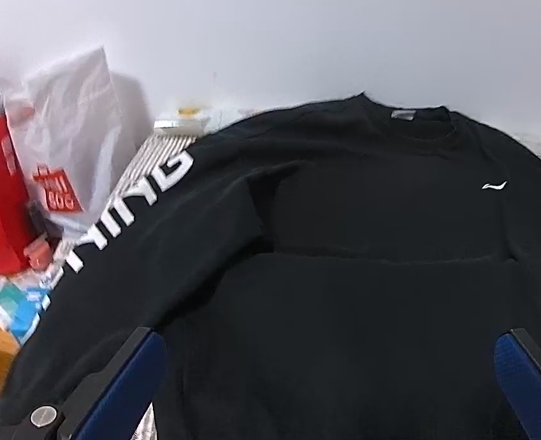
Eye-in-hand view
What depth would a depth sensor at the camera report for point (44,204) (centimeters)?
Around 63.9 cm
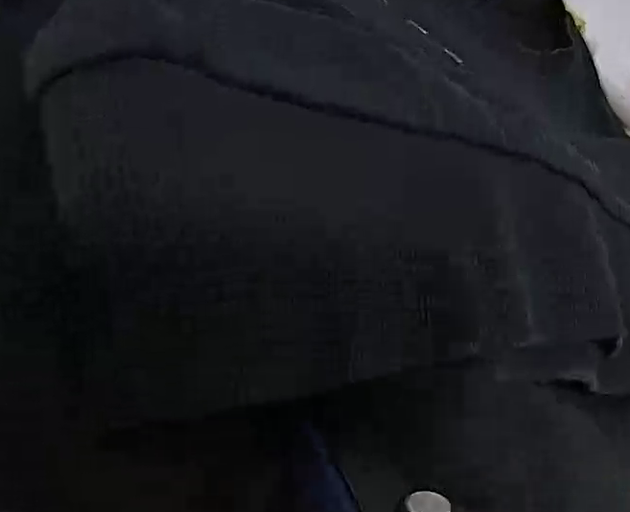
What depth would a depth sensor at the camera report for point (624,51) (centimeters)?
Around 54.9 cm
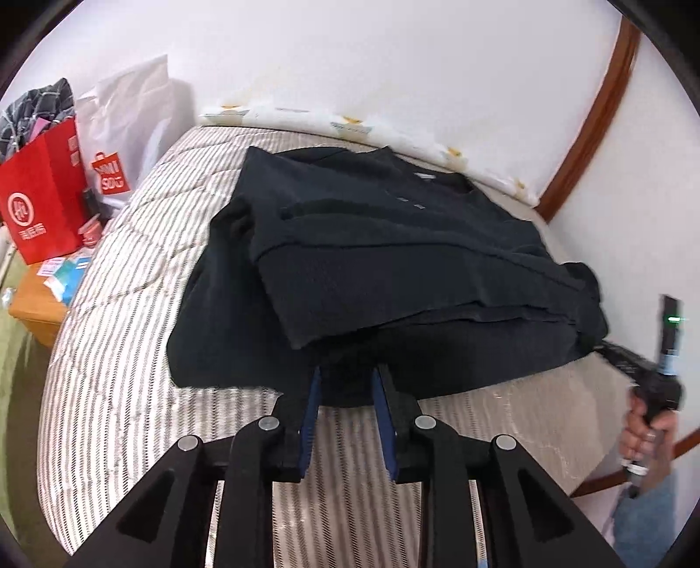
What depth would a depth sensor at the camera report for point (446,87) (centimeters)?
Around 40.9 cm
